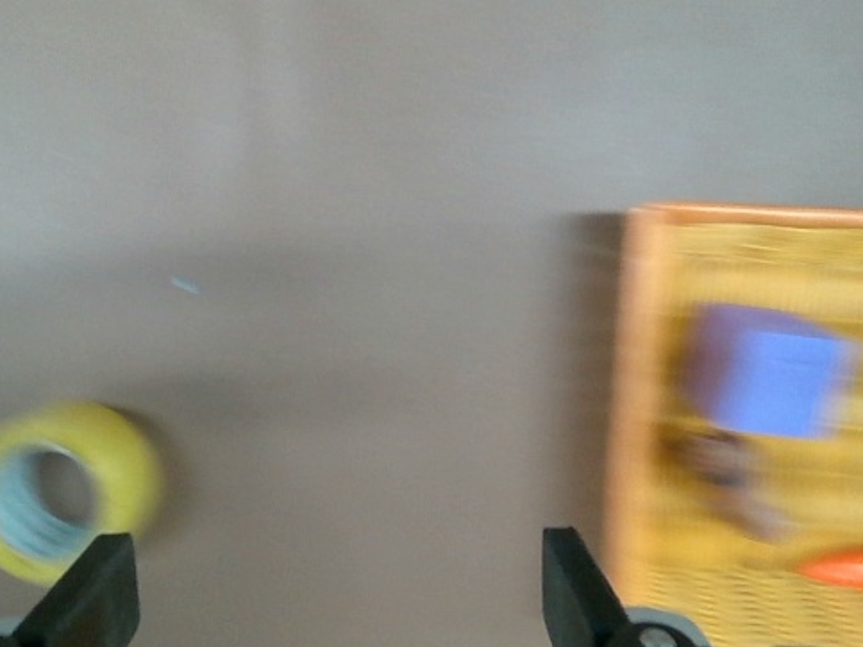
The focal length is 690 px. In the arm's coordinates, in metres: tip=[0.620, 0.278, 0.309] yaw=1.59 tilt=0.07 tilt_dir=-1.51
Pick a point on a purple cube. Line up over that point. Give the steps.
Purple cube: pixel (774, 370)
Spot straight below the gripper: (399, 324)
Gap right in the image ≈ 0.218 m
Gap up in the image ≈ -0.017 m
Image right, in the arm's axes = (cos(yaw), sin(yaw)) = (cos(1.59), sin(1.59)) = (-0.019, 1.000)
Image up, in the arm's axes = (-sin(yaw), cos(yaw)) = (-1.000, -0.019)
Move = gap right · image right + gap up · image up = 0.218 · (-0.019, 1.000) + (-0.017) · (-1.000, -0.019) = (0.013, 0.218) m
Goal = tip + move = (0.620, 0.278) + (0.013, 0.218) = (0.633, 0.496) m
Length of the move = √(0.013² + 0.218²) = 0.218 m
Lined up before moving (within 0.02 m)? 0.218 ≥ 0.02, so no
